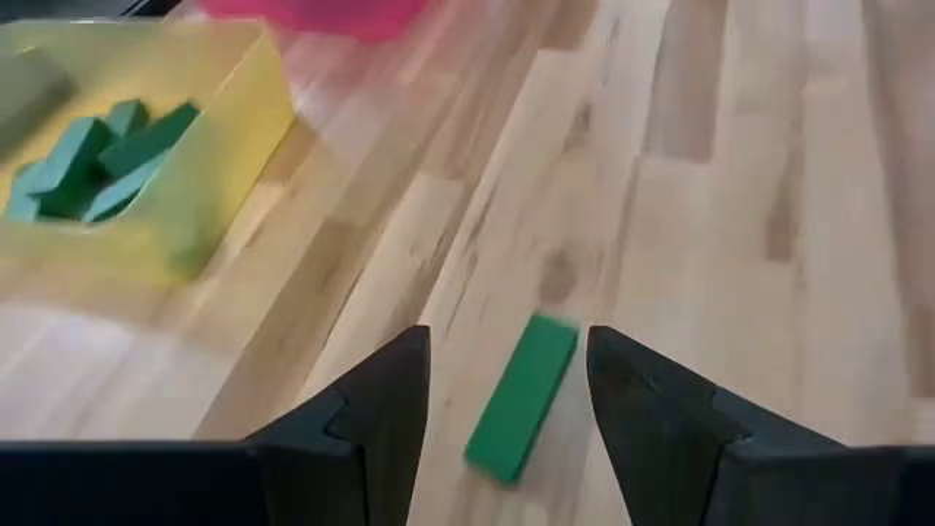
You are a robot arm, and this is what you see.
<question>Determine the vertical component, in the gripper camera image, of the green block at (498, 450)'s offset from the gripper's pointing line.</question>
<answer>8.6 centimeters down</answer>
<question>How far must the end effector move forward until its tips are level with the green block at (498, 450)?</question>
<answer>6.5 centimeters</answer>
